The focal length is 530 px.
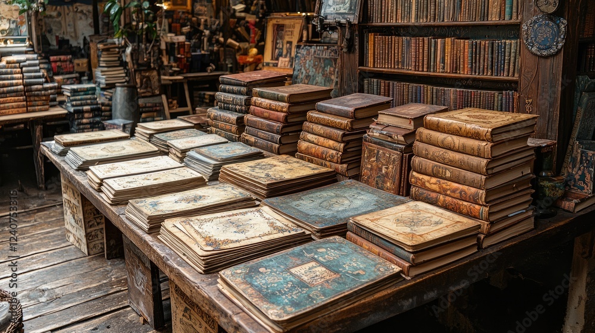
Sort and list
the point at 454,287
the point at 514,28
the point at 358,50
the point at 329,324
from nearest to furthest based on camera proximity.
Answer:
the point at 329,324 < the point at 454,287 < the point at 514,28 < the point at 358,50

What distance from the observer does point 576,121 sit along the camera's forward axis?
8.05 feet

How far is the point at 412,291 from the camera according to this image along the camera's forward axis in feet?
5.79

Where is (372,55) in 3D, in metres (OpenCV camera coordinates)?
(0.49, -0.73, 3.46)

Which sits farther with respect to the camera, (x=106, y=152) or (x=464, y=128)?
(x=106, y=152)

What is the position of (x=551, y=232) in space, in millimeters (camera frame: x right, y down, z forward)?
(1054, 272, 2199)

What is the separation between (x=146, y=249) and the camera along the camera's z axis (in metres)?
2.19

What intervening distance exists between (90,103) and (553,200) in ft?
16.7

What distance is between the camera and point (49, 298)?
123 inches

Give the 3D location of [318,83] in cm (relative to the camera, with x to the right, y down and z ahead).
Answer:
(17, -67, 428)

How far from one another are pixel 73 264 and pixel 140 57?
3.18 m

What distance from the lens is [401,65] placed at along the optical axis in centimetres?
329

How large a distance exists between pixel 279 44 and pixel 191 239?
486 cm

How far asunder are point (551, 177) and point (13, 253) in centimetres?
350

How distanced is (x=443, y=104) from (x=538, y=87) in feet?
2.30

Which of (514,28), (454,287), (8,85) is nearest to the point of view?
(454,287)

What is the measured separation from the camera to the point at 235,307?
1.64 meters

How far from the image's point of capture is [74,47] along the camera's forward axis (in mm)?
6703

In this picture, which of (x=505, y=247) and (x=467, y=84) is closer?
(x=505, y=247)

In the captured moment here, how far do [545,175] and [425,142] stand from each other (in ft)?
1.92

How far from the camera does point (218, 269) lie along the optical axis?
1864mm

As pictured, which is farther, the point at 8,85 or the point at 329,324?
the point at 8,85

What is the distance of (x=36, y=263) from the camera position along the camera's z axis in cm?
360
